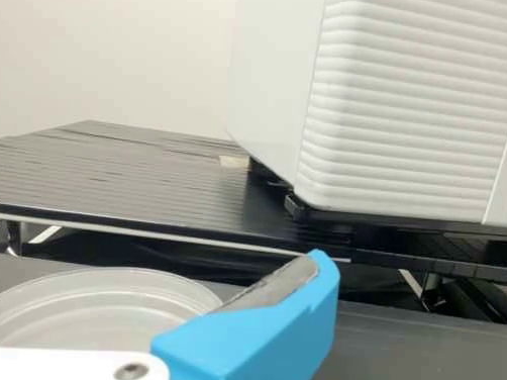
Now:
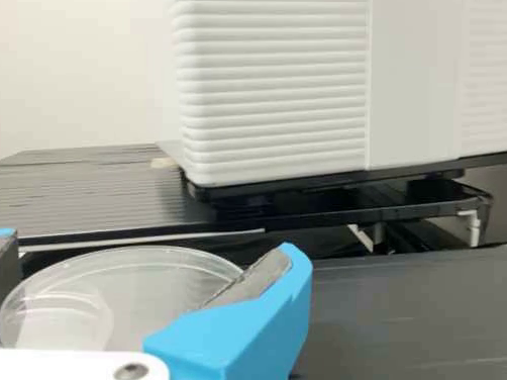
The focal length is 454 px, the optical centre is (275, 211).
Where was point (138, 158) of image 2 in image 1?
[207, 152]
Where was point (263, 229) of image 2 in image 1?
[348, 260]
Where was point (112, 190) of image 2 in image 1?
[188, 182]
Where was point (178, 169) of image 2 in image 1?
[247, 172]
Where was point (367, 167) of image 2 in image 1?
[483, 221]
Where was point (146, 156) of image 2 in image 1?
[216, 151]
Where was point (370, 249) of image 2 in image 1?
[417, 293]
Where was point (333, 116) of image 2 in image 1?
[464, 162]
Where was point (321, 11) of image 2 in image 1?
[483, 52]
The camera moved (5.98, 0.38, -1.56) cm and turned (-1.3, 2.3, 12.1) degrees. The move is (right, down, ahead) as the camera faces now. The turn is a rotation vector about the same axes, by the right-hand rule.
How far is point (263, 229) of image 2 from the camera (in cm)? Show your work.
Match in image 1: (348, 260)
Lens distortion: small
Without the rotation = (348, 260) rotated by (1.3, -2.3, -12.1) degrees = (337, 235)
Disparity in x = 337 - 263 = 74 px
Pixels from centre = 337 - 275 = 62 px
Depth = (focal length * move right - pixels from centre * move ahead) / disparity = (454 * 5.98 - 62 * (-1.56)) / 74 = (2714.92 - (-96.72)) / 74 = 2811.64 / 74 = 38.0 cm
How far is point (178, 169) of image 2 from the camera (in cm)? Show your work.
Match in image 1: (247, 172)
Lens distortion: small
Without the rotation = (247, 172) rotated by (1.3, -2.3, -12.1) degrees = (220, 170)
Disparity in x = 220 - 178 = 42 px
Pixels from centre = 220 - 275 = -55 px
Depth = (focal length * move right - pixels from centre * move ahead) / disparity = (454 * 5.98 - (-55) * (-1.56)) / 42 = (2714.92 - 85.8) / 42 = 2629.12 / 42 = 62.6 cm
